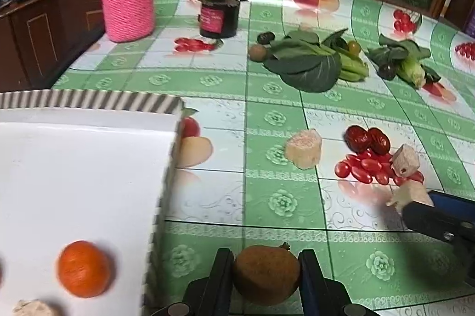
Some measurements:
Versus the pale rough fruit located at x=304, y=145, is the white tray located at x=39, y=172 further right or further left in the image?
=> Left.
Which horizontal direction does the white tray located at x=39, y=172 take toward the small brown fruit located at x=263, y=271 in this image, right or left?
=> Right.
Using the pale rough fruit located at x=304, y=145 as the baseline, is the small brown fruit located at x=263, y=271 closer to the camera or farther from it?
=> Closer.
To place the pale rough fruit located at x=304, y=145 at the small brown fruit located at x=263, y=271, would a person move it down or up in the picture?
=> Down.
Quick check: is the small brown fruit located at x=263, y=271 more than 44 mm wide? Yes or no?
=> No.
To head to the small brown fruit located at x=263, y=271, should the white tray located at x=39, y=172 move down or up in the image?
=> Down.
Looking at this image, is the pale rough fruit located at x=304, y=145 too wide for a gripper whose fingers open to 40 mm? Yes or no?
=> No.
